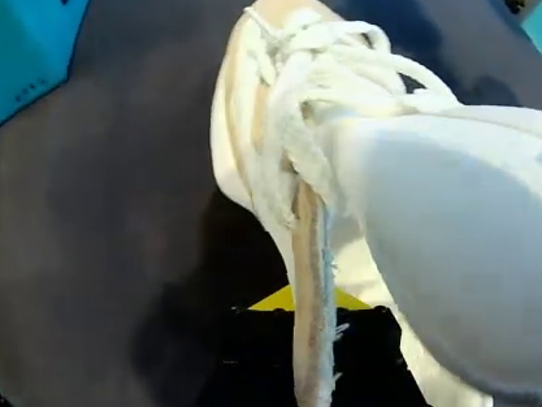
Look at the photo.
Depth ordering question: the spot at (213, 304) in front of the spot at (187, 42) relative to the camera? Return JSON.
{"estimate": true}

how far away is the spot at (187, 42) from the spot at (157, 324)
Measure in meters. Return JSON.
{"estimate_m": 0.225}

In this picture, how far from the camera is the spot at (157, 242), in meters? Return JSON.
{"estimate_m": 0.174}

